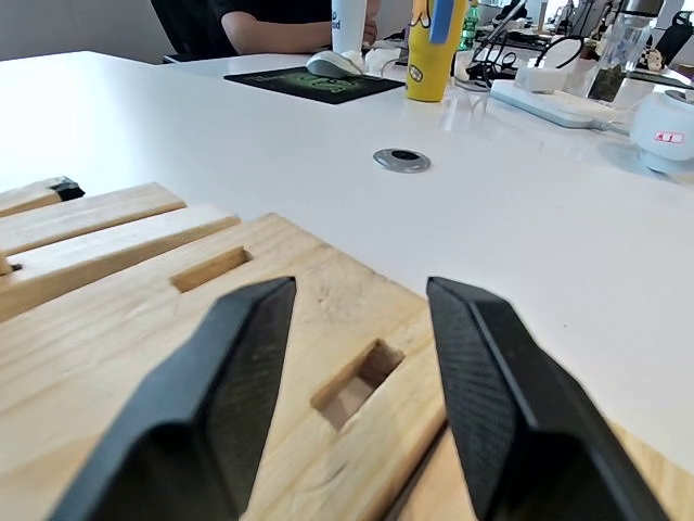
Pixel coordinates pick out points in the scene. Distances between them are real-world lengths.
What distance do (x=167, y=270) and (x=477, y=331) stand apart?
0.133 metres

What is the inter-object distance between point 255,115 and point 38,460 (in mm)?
430

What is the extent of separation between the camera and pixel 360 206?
0.254 m

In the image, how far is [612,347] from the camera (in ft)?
0.524

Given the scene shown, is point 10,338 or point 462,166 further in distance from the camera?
point 462,166

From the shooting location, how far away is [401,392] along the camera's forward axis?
0.354 feet

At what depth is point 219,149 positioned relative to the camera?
325 mm

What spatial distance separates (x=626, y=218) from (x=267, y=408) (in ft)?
1.055

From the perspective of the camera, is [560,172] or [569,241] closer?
[569,241]

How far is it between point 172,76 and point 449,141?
492 millimetres

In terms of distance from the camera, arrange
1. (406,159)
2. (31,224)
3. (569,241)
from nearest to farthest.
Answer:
(31,224) < (569,241) < (406,159)

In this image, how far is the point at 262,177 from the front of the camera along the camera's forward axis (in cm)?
28.3

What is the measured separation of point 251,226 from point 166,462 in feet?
0.466

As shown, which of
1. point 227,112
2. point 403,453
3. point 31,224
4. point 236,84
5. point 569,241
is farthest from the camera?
point 236,84

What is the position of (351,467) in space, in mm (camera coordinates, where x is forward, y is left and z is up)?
(90, 0, -52)

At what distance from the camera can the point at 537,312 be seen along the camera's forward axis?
17.6 cm

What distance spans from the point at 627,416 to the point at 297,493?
0.134m

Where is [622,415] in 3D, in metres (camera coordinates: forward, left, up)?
(0.132, -0.109, -0.056)

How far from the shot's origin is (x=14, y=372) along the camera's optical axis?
103 millimetres

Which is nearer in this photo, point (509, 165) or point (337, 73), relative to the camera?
point (509, 165)

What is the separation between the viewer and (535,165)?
355 millimetres

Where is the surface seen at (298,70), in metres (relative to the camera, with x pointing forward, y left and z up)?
(0.720, 0.117, 0.450)

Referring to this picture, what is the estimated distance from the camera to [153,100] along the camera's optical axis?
1.450 ft
